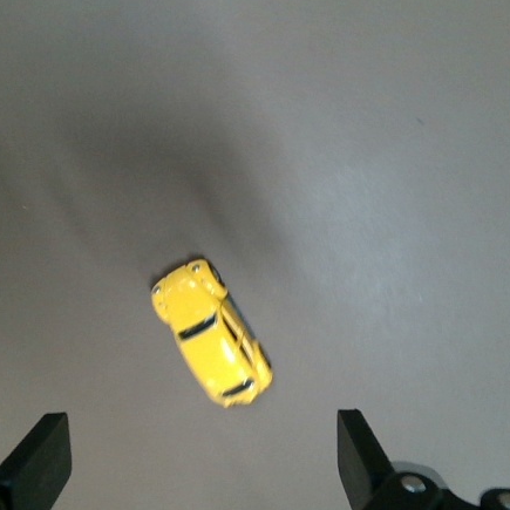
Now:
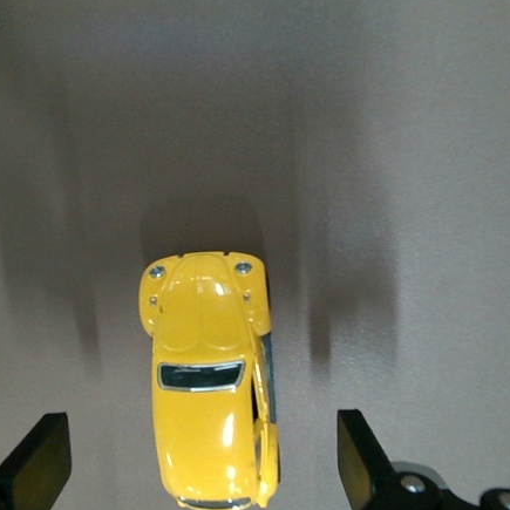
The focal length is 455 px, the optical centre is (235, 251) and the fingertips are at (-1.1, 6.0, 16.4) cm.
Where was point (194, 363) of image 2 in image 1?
[192, 324]
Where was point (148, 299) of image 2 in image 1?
[157, 304]
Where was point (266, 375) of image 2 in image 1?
[236, 314]
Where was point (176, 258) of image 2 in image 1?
[165, 281]
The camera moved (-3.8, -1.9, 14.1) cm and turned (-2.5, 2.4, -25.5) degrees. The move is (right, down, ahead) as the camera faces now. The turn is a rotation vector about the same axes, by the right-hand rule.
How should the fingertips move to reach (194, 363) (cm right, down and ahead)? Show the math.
Same point in image 1: (192, 324)
Lens distortion: small
With the camera's turn undone = (192, 324) rotated by (2.5, -2.4, 25.5) degrees = (151, 275)
Disparity in y = 275 − 363 = -88 px
Pixels from centre = 275 − 251 = 24 px
Depth = (focal length × move down − pixels from centre × move ahead) ÷ disparity = (455 × (-1.9) − 24 × 14.1) ÷ (-88) = (-864.5 − 338.4) ÷ (-88) = -1202.9 ÷ (-88) = 13.7 cm
Right of the camera = (x − centre x) × depth ÷ focal length = (194 − 235) × 13.7 ÷ 455 = -1.2 cm
Down from the camera = (y − centre y) × depth ÷ focal length = (363 − 251) × 13.7 ÷ 455 = 3.4 cm
From the fingertips = (right, down, depth) − fingertips = (-1.2, 3.4, 13.7) − (-1.1, 6.0, 16.4) = (-0.1, -2.6, -2.7) cm
Between the fingers? no
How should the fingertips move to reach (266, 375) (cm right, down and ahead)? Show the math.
Same point in image 1: (236, 314)
Lens distortion: small
With the camera's turn undone = (236, 314) rotated by (2.5, -2.4, 25.5) degrees = (195, 285)
Disparity in y = 285 − 375 = -90 px
Pixels from centre = 285 − 251 = 34 px
Depth = (focal length × move down − pixels from centre × move ahead) ÷ disparity = (455 × (-1.9) − 34 × 14.1) ÷ (-90) = (-864.5 − 479.4) ÷ (-90) = -1343.9 ÷ (-90) = 14.9 cm
Right of the camera = (x − centre x) × depth ÷ focal length = (266 − 235) × 14.9 ÷ 455 = 1.0 cm
Down from the camera = (y − centre y) × depth ÷ focal length = (375 − 251) × 14.9 ÷ 455 = 4.1 cm
From the fingertips = (right, down, depth) − fingertips = (1.0, 4.1, 14.9) − (-1.1, 6.0, 16.4) = (2.1, -1.9, -1.5) cm
Between the fingers? no
